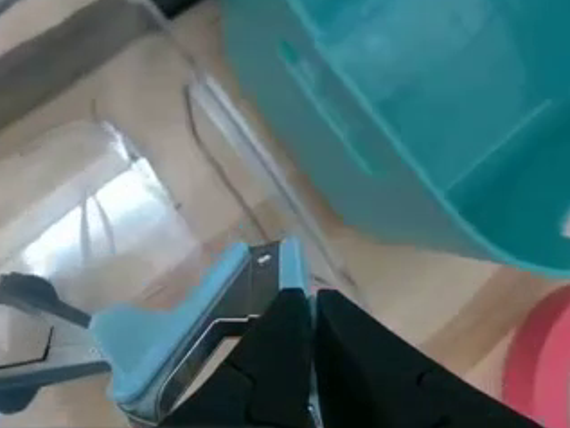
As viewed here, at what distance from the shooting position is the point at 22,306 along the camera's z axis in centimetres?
22.2

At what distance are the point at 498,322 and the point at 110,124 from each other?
0.704 feet

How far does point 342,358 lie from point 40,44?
211mm

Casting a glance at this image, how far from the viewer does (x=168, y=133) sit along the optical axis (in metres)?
0.264

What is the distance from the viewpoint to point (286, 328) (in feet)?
0.282

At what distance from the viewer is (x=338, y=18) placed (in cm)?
29.2

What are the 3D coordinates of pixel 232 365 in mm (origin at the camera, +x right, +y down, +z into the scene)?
(-7, 19, 73)

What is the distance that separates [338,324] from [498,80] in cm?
26.5

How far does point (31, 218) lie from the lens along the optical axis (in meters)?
0.243

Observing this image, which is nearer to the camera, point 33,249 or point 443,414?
point 443,414

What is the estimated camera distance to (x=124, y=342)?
15.0 centimetres

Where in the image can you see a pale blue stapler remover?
[148, 340]

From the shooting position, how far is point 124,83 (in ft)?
0.855

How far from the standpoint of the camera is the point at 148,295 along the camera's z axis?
25.4cm

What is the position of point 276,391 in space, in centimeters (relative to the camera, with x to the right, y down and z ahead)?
(-0.1, 2.0, 6.7)

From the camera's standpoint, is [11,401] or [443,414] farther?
[11,401]

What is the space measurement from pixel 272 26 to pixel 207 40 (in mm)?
98

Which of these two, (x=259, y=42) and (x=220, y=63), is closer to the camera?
(x=259, y=42)
